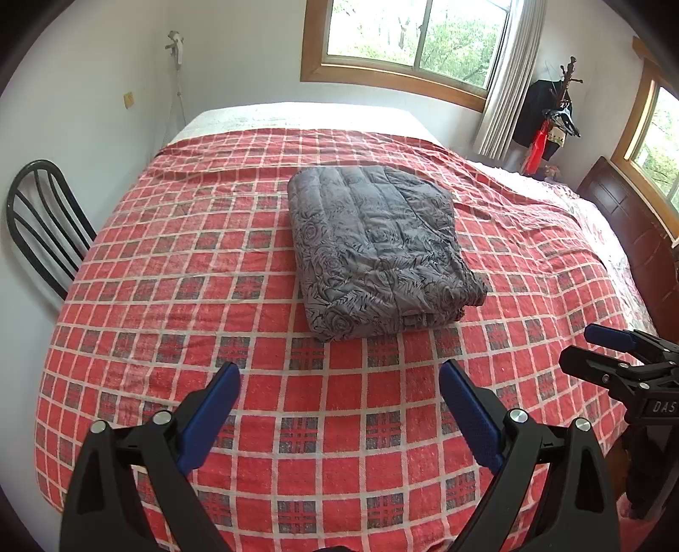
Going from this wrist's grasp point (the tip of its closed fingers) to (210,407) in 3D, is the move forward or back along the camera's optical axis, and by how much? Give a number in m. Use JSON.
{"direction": "back", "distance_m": 0.049}

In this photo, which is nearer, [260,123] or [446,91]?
[260,123]

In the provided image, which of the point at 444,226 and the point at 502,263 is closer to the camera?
the point at 444,226

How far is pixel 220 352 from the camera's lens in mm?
299

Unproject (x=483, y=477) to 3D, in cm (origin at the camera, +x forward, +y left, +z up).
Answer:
(21.6, -17.2, -22.0)

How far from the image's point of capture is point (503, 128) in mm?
1455

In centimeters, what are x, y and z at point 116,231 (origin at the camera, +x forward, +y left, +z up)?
(42.5, 50.0, 13.4)

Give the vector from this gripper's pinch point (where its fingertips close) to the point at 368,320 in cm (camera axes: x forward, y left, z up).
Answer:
(13.5, -3.1, 0.4)

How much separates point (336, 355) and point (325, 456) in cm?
11.7

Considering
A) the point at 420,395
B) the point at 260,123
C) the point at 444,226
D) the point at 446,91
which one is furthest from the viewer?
the point at 446,91

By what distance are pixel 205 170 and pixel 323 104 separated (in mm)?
697

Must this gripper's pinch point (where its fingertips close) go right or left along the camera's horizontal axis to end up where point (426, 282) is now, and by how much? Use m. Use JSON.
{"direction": "right", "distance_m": 0.095}

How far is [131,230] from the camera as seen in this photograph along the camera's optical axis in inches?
16.87

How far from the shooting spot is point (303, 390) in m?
0.27

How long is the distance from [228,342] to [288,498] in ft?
0.65

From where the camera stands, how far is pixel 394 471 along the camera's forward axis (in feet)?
0.73

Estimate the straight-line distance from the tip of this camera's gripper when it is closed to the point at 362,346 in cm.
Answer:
18.2

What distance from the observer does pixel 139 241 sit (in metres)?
0.41

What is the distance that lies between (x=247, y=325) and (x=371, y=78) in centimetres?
187.2

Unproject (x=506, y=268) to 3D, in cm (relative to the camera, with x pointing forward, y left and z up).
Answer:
(43.1, -32.5, 4.3)

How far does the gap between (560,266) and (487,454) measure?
2.090ft

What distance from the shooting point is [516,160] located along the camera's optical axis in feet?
5.71

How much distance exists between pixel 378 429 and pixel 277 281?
23.5 cm

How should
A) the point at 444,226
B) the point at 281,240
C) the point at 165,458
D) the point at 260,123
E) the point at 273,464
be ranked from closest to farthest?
the point at 165,458
the point at 273,464
the point at 444,226
the point at 281,240
the point at 260,123

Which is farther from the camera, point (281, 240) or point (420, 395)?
point (281, 240)

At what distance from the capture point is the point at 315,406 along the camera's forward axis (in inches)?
10.29

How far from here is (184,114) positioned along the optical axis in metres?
1.32
